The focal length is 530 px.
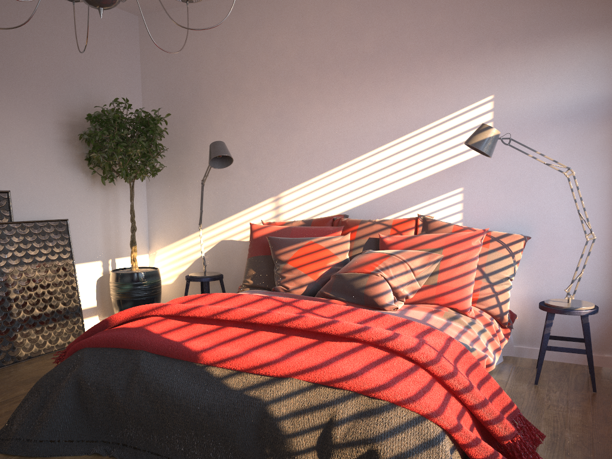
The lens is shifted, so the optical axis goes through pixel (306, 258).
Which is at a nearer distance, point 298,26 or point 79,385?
point 79,385

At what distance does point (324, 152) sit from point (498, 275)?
174cm

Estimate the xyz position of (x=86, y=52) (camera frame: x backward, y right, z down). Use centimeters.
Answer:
(-458, -190, -178)

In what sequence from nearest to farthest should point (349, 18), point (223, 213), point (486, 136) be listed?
point (486, 136), point (349, 18), point (223, 213)

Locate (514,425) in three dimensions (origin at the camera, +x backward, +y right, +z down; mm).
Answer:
(-2235, 882, 706)

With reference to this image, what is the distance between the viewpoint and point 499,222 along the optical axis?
380 centimetres

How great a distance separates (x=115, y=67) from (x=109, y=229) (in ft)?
4.89

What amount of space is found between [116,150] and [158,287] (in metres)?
1.23

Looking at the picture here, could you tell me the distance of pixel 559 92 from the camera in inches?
139

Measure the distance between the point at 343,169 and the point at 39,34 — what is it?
2.63m

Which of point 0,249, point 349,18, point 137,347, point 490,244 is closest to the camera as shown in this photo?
point 137,347

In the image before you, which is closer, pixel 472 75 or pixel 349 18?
pixel 472 75

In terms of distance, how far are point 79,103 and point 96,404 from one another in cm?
306

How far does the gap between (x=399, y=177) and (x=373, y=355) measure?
2246mm

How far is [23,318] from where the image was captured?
3.88 m

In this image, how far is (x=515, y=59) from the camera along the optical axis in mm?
3638

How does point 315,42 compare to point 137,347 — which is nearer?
point 137,347

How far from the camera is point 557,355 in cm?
371

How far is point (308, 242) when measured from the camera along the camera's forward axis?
376 cm

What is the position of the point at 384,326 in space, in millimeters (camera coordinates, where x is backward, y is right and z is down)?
(-2467, 366, 317)

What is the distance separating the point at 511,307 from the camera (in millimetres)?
3824

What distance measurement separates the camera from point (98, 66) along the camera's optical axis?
4703mm

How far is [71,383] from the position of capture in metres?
2.50
